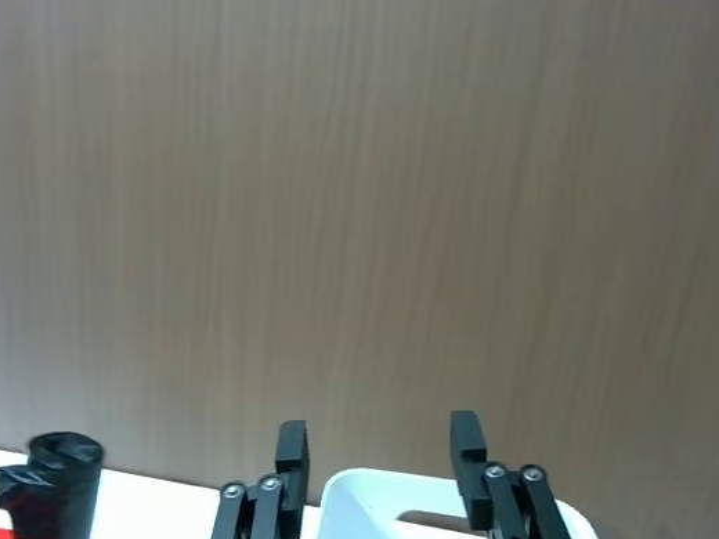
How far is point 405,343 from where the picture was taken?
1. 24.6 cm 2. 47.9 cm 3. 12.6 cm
2
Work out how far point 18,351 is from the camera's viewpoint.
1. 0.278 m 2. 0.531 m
2
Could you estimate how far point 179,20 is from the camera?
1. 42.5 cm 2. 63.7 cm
1
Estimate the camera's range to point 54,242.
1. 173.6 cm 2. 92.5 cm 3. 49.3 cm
3
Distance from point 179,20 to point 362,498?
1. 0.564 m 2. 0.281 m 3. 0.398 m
3
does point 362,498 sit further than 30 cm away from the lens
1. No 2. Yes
2
